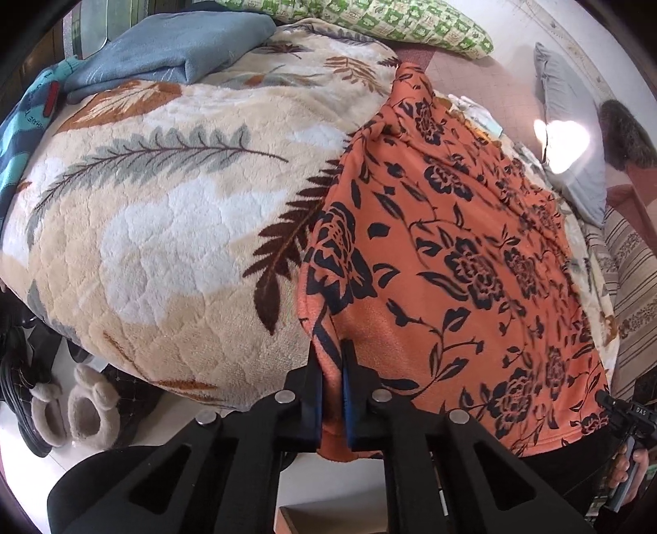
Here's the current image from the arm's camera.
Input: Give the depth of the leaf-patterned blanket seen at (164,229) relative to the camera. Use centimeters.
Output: 13.3 cm
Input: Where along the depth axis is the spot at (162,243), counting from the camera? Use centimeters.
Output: 13.0 cm
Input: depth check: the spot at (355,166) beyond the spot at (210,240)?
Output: Yes
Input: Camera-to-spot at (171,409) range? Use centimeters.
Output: 39.7 cm
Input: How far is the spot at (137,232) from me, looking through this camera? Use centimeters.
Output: 12.6 cm
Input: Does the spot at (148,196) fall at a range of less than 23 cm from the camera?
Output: Yes
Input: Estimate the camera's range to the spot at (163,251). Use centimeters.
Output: 12.9 cm
